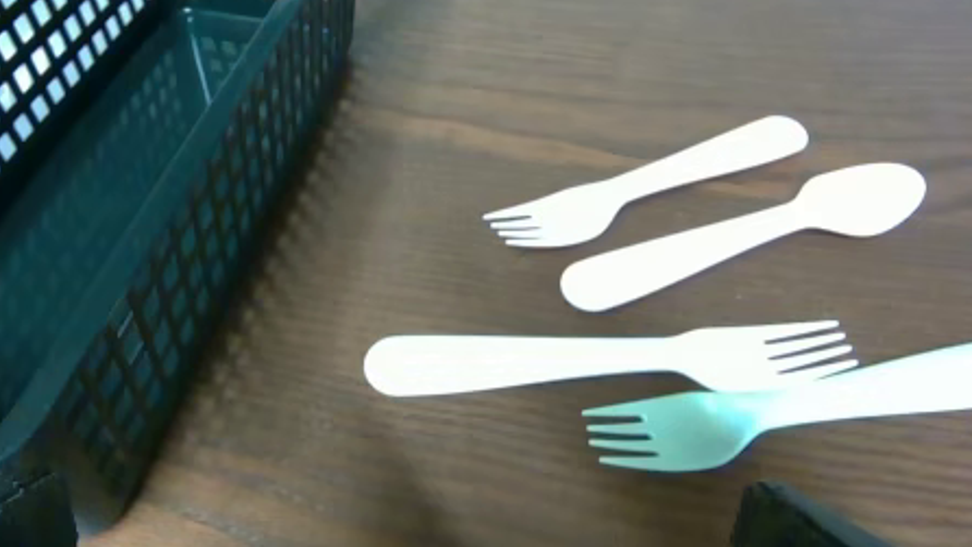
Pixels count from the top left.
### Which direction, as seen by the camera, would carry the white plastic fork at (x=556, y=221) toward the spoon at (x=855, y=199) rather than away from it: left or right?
right

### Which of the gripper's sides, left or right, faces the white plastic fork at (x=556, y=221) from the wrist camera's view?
right

